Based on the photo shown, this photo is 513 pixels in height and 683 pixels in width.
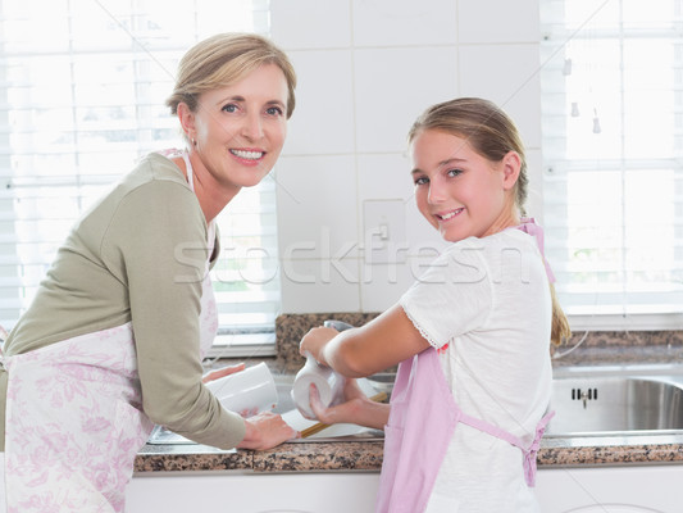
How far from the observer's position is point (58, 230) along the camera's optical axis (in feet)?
5.88

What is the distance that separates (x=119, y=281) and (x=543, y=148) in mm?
1151

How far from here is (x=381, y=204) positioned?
5.39ft

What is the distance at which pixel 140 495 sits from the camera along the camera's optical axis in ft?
3.83

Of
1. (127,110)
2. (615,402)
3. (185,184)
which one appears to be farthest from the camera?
(127,110)

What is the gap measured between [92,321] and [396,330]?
405 millimetres

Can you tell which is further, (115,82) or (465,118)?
(115,82)

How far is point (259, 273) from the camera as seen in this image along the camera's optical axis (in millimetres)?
1765

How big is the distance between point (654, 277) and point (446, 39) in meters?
0.77

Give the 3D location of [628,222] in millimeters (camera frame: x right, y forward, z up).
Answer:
(699, 1709, 83)

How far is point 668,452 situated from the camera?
43.6 inches

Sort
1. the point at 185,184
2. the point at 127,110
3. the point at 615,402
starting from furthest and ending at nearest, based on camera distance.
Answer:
the point at 127,110
the point at 615,402
the point at 185,184

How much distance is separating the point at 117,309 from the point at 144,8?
41.4 inches

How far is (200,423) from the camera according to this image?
3.18 feet

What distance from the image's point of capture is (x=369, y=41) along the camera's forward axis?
5.27 ft

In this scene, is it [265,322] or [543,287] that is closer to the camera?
[543,287]

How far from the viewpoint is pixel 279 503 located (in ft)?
3.80

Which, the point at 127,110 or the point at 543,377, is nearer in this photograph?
the point at 543,377

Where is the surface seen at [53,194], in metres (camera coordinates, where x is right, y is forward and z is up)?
(-0.72, 1.78, 0.16)

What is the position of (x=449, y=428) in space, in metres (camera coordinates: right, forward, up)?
(0.14, 0.94, -0.23)

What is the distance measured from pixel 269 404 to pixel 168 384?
1.57ft

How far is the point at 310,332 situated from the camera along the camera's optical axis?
119cm

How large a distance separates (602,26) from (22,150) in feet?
4.75
